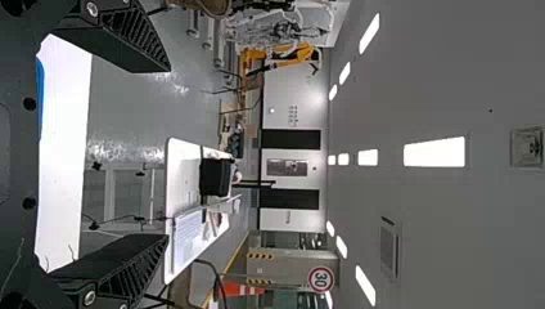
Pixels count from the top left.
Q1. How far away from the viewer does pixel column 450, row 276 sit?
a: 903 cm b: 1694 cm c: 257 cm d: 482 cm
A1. c: 257 cm

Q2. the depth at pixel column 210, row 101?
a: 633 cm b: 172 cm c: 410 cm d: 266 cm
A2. c: 410 cm

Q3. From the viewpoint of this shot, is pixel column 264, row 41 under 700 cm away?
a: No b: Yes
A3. b: Yes

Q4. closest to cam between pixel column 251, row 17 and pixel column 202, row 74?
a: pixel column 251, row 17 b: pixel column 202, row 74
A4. b: pixel column 202, row 74

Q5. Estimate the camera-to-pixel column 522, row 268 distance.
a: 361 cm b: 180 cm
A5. b: 180 cm

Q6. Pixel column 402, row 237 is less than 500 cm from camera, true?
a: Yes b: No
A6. a: Yes

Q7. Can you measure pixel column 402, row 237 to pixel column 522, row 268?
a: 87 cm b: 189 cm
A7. b: 189 cm

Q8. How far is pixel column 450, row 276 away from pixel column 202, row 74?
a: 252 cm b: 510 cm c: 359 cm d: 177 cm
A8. c: 359 cm

